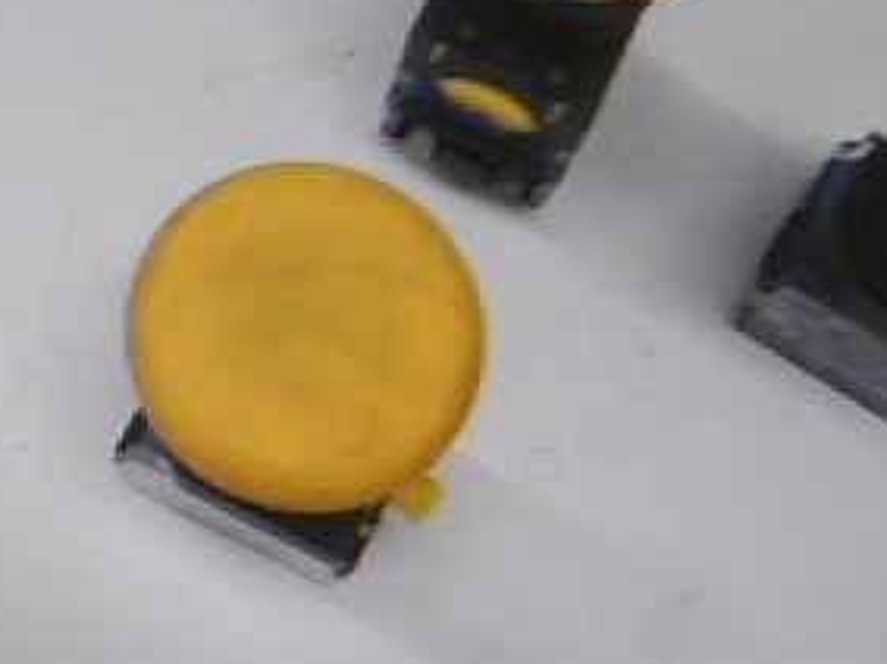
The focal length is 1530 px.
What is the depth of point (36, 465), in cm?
22.7
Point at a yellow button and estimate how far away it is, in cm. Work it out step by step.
Location: (311, 327)
Edge pixels: (130, 336), (484, 336)
Size in the image = 484 - 130 = 354 px
Real size: about 3.7 cm
Depth = focal length * real size / size in the image = 1530 * 3.7 / 354 = 16.0 cm
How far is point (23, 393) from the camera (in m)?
0.23
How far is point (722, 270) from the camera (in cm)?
25.0
